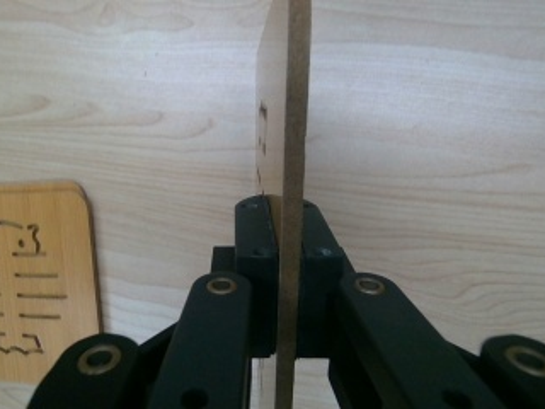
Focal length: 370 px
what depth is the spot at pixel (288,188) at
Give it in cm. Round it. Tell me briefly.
Close to 7 cm.
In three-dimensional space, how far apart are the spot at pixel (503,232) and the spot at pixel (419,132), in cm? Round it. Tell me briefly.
That's roughly 7 cm.
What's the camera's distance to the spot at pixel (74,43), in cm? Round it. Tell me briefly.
23 cm.
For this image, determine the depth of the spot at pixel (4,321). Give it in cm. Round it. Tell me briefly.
The camera is 25 cm from the spot at pixel (4,321).
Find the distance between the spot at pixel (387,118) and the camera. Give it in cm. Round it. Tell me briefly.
About 22 cm.
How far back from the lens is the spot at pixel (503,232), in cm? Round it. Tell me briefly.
I'd estimate 22 cm.
